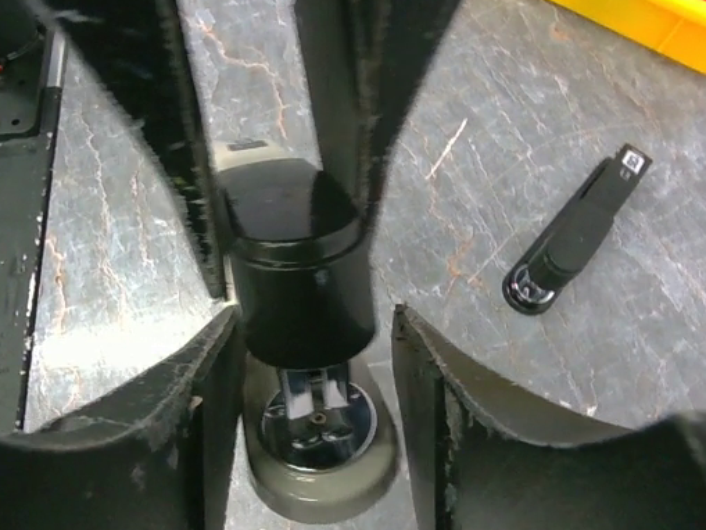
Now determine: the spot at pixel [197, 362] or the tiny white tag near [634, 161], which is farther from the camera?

the tiny white tag near [634, 161]

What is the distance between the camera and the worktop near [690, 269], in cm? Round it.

41cm

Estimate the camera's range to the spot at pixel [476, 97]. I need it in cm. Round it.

46cm

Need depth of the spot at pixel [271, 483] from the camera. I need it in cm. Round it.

12cm

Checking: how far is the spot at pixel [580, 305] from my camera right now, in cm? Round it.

39cm

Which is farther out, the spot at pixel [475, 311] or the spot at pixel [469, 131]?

the spot at pixel [469, 131]

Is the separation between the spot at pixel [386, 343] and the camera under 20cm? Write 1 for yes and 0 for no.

0

